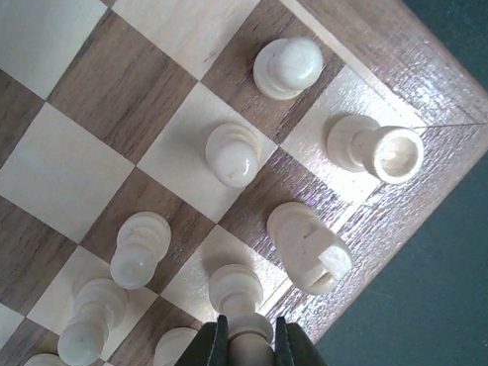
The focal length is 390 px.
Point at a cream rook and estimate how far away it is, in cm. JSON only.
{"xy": [375, 146], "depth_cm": 9.0}
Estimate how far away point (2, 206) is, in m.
0.11
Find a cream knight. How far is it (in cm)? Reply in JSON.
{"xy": [308, 246], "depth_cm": 9.4}
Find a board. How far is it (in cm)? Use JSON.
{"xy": [398, 78], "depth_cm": 11.5}
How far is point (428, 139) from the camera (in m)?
0.12
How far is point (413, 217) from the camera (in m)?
0.13
